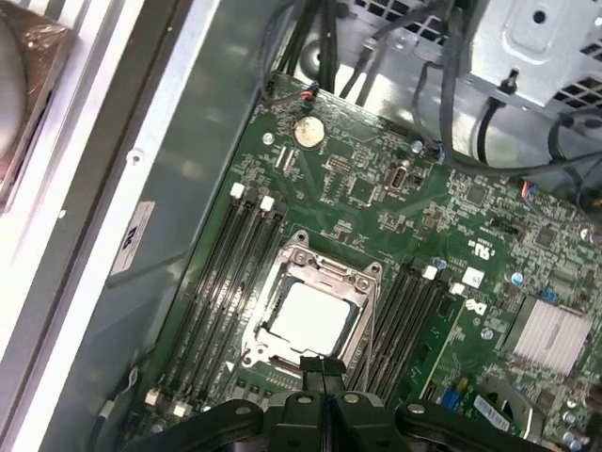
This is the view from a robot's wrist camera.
less depth (the spot at <580, 273> vs the spot at <43, 282>): The spot at <43, 282>
lens-to-spot at <255, 107> distance: 25.1 cm
the spot at <470, 105> depth (from camera): 26.7 cm
the spot at <134, 352> camera range: 23.3 cm
depth to the spot at <496, 266>: 26.2 cm
